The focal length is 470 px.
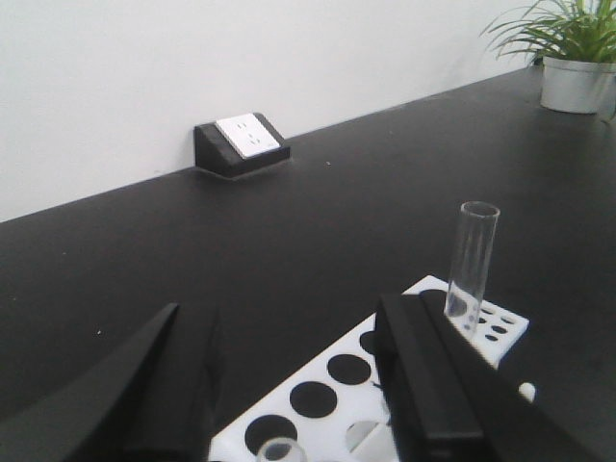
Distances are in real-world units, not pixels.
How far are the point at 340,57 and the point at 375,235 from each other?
1.800ft

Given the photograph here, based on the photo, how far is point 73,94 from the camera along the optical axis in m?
0.612

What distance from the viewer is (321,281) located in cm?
50.0

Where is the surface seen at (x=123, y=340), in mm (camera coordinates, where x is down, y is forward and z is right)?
(110, 407, -148)

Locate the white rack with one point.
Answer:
(423, 294)

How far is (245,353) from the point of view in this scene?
0.399m

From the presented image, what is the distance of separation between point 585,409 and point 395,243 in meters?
0.266

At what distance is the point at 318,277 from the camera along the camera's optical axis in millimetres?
505

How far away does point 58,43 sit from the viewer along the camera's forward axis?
1.905ft

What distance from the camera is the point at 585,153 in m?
0.927

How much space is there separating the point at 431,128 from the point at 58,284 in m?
0.829

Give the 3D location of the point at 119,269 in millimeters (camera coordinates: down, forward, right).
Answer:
(63, 506, -189)

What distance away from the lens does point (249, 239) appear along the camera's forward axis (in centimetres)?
57.6

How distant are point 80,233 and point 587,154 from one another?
89.9 centimetres

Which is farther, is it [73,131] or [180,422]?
[73,131]

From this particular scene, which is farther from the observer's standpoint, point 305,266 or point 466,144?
point 466,144

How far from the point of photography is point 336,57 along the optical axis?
100.2cm

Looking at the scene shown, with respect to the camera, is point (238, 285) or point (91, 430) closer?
point (91, 430)
